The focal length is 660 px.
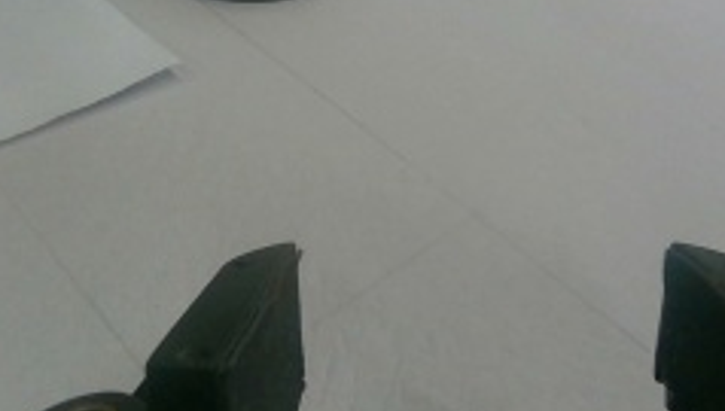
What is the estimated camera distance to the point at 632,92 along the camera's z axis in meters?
0.23

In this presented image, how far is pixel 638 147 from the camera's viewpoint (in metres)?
0.21

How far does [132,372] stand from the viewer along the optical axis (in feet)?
0.47

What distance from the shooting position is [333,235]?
174 millimetres

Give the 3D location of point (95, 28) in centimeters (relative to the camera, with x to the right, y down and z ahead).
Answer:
(-8.8, -5.8, 23.3)

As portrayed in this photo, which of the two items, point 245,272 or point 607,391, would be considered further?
point 607,391

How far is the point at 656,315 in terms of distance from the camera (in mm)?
160

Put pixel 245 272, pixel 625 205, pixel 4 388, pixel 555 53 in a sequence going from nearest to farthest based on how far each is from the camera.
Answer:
pixel 245 272 < pixel 4 388 < pixel 625 205 < pixel 555 53

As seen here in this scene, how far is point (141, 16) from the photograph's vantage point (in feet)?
0.79

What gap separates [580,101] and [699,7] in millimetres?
97

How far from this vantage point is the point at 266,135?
200 millimetres

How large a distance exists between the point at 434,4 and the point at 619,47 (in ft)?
0.24

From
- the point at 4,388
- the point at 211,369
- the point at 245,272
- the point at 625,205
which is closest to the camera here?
the point at 211,369

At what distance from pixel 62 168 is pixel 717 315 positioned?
16.7 centimetres

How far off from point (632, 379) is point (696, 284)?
0.07 m

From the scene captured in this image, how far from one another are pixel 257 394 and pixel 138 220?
4.33 inches

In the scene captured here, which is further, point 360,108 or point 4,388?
point 360,108

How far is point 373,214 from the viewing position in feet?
0.59

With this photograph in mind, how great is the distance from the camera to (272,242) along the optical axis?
17.2 cm

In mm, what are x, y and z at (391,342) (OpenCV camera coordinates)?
(7, 32, 152)

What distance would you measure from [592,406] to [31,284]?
0.433 feet

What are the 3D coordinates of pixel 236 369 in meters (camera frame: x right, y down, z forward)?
(-0.013, 0.017, 0.069)

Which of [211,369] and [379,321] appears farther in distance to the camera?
[379,321]
